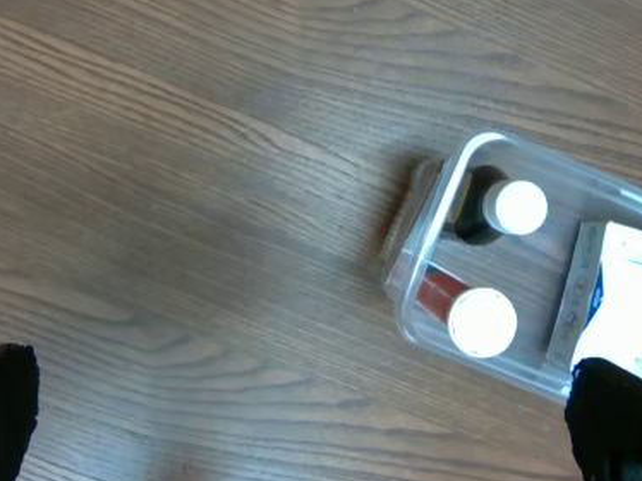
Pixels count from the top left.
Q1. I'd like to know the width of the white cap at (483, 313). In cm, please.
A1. 3.4

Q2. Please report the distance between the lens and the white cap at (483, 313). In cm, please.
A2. 27.4

